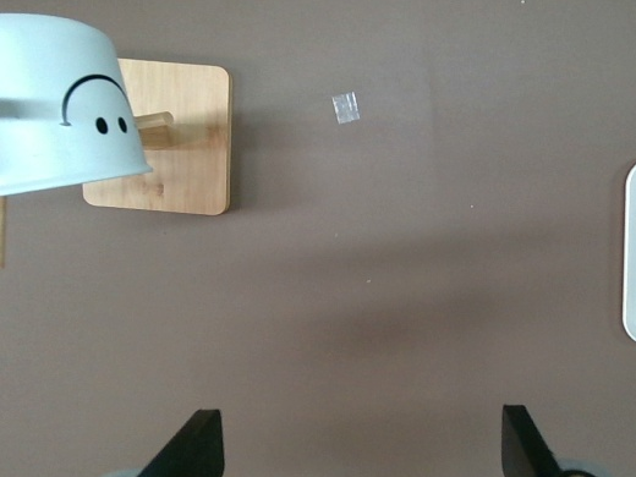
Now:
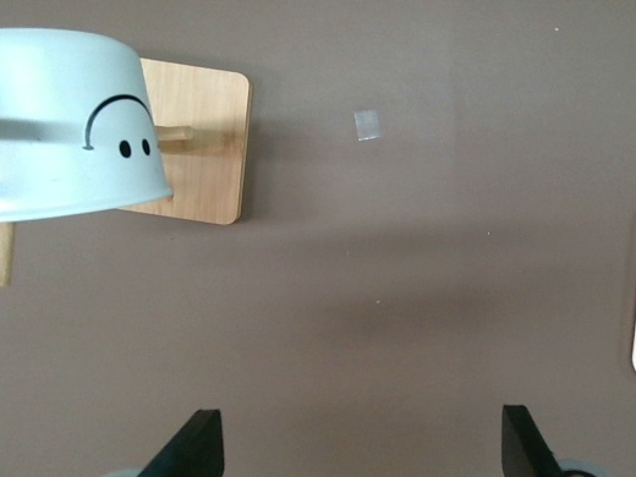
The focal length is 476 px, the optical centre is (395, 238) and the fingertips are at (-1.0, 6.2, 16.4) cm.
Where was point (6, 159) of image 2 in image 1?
out of view
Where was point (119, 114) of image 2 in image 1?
[94, 92]
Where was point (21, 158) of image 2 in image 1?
[3, 135]
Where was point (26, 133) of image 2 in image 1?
[5, 112]
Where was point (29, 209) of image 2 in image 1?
[14, 183]
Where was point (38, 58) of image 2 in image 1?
[12, 40]
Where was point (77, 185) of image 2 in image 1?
[57, 159]
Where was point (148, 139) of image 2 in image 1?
[124, 117]
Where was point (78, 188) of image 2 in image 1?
[59, 163]
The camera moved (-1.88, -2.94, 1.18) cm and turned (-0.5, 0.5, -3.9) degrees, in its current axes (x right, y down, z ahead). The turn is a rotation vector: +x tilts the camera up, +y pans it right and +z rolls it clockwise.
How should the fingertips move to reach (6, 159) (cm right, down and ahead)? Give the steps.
Match in image 1: out of view, so can't triangulate
Estimated depth ≈ 22.5 cm
Right of the camera ≈ -18.6 cm
Down from the camera ≈ -3.8 cm
Offset = (right, down, depth) − fingertips = (-18.6, -3.8, 22.5) − (-1.0, 6.2, 16.4) = (-17.6, -10.0, 6.1) cm
Is that point where the fingertips would close? no
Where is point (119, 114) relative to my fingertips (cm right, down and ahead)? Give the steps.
Match in image 1: (94, 92)
Lens distortion: small
Without the rotation = (94, 92) rotated by (0.5, -0.5, 3.9) degrees = (98, 66)
Parallax in y = 66 − 114 = -48 px
Pixels from centre = 66 − 238 = -172 px
Depth = (focal length × move down − pixels from centre × move ahead) ÷ parallax = (476 × (-2.94) − (-172) × 1.18) ÷ (-48) = (-1399.44 − (-202.96)) ÷ (-48) = -1196.48 ÷ (-48) = 24.9 cm
Right of the camera ≈ -14.6 cm
Down from the camera ≈ -6.6 cm
Offset = (right, down, depth) − fingertips = (-14.6, -6.6, 24.9) − (-1.0, 6.2, 16.4) = (-13.6, -12.8, 8.5) cm
Is that point where the fingertips would close? no
